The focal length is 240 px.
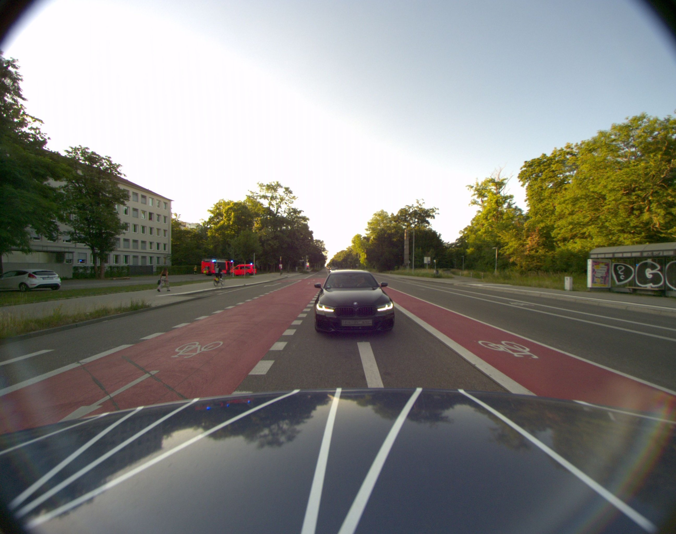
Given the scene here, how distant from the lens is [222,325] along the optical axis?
702 cm

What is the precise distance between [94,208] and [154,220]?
86.1ft

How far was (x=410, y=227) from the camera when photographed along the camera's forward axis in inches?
2706

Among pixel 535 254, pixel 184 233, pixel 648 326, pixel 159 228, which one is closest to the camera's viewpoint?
pixel 648 326

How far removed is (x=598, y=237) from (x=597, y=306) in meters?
18.9

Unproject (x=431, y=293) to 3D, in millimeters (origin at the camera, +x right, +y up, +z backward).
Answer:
(5814, -1531, -14982)

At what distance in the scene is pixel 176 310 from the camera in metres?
9.96

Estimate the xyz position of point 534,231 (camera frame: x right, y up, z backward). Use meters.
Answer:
(25.15, 4.87, -30.53)

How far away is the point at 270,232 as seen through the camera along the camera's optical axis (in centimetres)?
5082

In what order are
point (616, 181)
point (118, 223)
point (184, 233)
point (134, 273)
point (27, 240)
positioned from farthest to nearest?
point (184, 233) > point (134, 273) > point (118, 223) > point (616, 181) > point (27, 240)

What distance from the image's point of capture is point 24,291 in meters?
16.1

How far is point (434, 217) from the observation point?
228 ft

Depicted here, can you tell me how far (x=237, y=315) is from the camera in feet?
28.2

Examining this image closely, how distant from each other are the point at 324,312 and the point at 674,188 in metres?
33.4

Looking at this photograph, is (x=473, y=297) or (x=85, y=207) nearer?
(x=473, y=297)

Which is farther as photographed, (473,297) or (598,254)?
(598,254)

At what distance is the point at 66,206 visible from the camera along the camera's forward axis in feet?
76.2

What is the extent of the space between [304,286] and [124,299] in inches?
438

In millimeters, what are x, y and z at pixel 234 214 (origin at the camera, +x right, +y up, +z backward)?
(-24787, 12928, -56173)

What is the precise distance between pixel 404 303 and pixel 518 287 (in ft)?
48.9

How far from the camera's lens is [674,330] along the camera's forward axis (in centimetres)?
681

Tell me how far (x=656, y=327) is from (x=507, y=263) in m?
29.8

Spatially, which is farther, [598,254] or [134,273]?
[134,273]
